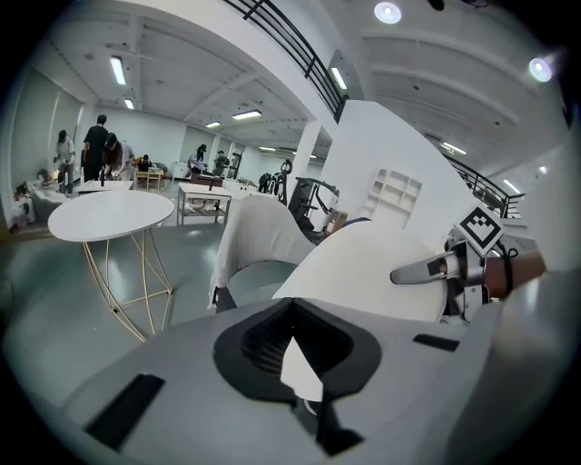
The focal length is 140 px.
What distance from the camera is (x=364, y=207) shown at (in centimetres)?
275.0

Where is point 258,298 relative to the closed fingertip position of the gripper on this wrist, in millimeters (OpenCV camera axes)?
(-130, 202, 378)

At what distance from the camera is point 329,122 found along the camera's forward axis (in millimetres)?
2568

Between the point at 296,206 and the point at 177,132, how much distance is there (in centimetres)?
557.0

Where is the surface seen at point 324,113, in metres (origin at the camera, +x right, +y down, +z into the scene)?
(0.727, -2.512, 2.319)

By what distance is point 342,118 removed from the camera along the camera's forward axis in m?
2.786

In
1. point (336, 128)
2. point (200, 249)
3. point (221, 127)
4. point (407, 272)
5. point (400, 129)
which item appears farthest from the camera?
point (221, 127)

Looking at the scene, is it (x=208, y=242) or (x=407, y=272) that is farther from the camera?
(x=208, y=242)

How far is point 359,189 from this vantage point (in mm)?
2789

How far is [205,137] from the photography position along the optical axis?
430.1cm

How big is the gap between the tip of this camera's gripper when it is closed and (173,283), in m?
1.127

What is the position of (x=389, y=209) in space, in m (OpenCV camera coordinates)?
(2.059, -0.464, 2.452)

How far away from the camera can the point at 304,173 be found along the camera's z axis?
283.3 cm

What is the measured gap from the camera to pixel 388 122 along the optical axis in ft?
7.203

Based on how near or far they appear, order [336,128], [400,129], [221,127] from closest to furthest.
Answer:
[400,129] < [336,128] < [221,127]

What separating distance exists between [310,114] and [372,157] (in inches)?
62.60

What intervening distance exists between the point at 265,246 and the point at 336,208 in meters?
2.887

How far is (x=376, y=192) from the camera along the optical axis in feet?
8.438

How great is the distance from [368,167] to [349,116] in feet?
4.888

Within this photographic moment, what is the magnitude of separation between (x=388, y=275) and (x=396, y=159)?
333.3 cm

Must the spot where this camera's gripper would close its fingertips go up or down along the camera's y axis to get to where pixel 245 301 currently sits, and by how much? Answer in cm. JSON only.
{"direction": "down", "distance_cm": 19.9}

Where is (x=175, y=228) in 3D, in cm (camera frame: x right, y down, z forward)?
(-144.7, -4.3, 144.2)

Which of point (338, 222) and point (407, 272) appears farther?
point (338, 222)

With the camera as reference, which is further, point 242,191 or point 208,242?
point 242,191

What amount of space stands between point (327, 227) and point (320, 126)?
2171 millimetres

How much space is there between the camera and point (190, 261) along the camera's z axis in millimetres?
1069

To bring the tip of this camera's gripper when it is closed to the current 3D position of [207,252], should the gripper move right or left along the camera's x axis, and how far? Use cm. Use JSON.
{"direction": "left", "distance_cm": 85.0}
